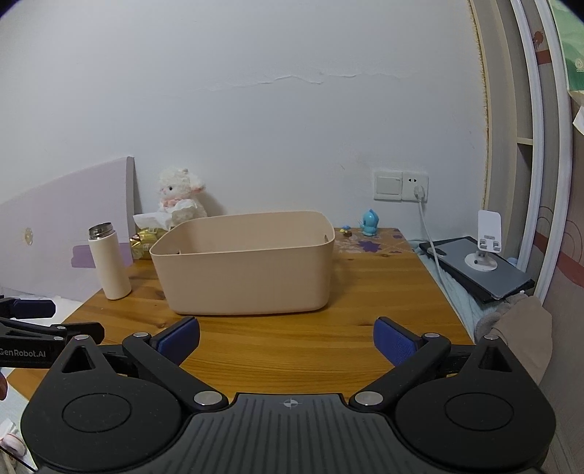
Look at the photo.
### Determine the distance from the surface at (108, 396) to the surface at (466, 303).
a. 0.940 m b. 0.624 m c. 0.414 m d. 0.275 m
b. 0.624 m

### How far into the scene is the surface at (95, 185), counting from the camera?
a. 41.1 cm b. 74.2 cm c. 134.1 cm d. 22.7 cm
b. 74.2 cm

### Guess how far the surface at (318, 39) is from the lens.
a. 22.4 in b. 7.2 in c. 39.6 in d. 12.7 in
a. 22.4 in

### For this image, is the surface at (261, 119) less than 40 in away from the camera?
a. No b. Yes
b. Yes

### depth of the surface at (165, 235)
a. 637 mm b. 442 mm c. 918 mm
b. 442 mm

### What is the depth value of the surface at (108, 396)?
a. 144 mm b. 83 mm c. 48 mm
c. 48 mm

